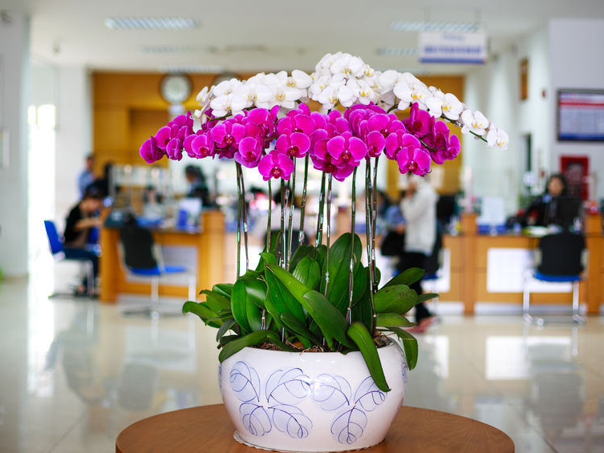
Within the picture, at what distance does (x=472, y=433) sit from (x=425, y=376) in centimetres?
337

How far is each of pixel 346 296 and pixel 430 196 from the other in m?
4.96

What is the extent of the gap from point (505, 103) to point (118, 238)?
6892mm

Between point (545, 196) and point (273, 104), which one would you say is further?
point (545, 196)

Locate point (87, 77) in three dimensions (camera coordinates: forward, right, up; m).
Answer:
(15.18, -4.23, 2.94)

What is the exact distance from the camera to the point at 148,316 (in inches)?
291

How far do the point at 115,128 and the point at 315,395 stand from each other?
49.0ft

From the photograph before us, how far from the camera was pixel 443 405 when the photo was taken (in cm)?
416

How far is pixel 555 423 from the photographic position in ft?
12.5

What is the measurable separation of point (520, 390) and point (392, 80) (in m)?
3.43

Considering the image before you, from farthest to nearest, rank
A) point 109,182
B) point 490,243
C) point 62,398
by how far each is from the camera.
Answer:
point 109,182, point 490,243, point 62,398

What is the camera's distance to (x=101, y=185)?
1028 cm

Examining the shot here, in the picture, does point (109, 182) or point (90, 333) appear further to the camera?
point (109, 182)

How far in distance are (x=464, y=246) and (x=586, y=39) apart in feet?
13.8

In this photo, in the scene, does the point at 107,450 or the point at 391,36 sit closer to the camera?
the point at 107,450

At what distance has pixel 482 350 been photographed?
19.2ft

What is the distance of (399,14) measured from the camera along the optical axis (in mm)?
10197

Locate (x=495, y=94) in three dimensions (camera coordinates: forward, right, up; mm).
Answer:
(12989, 3289, 2252)

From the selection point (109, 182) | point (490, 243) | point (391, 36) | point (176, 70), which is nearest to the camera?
point (490, 243)

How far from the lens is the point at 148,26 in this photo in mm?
11199

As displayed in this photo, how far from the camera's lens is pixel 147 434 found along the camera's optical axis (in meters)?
1.56

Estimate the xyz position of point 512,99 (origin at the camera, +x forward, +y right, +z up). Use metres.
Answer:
(11.97, 3.30, 2.00)

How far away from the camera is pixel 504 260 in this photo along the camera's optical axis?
788 centimetres
